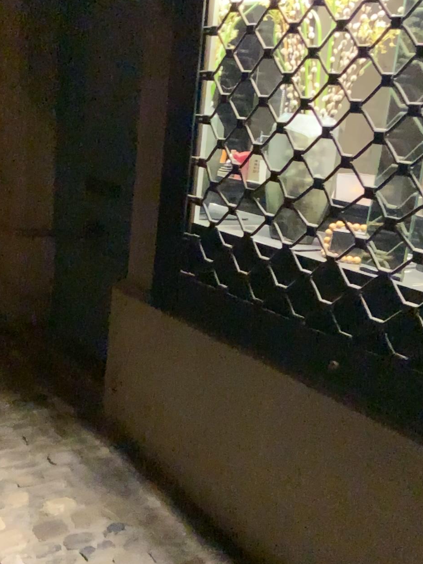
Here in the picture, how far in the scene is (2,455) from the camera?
2.40 meters

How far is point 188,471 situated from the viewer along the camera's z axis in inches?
91.4

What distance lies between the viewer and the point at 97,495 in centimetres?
225

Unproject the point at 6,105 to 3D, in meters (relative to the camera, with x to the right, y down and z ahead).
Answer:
(-1.01, -0.87, 3.55)

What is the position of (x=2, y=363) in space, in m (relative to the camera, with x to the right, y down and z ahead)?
(-0.91, 0.35, 3.08)

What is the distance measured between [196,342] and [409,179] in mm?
921

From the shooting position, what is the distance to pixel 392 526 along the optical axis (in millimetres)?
1665

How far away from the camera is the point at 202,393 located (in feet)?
7.41

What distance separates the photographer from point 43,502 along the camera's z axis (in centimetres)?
218

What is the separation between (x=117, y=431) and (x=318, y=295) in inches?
44.0

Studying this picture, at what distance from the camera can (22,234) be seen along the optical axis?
11.7 ft

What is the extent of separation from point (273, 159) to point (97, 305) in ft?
4.63

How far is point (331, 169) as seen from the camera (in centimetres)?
184

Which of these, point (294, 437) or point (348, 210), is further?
point (294, 437)

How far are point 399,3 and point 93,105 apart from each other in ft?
5.71

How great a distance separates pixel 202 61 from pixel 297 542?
1400mm

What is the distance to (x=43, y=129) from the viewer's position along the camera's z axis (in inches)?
133

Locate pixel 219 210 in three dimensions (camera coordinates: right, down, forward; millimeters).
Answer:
(24, -220, 2243)

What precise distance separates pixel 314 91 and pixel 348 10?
0.21 meters
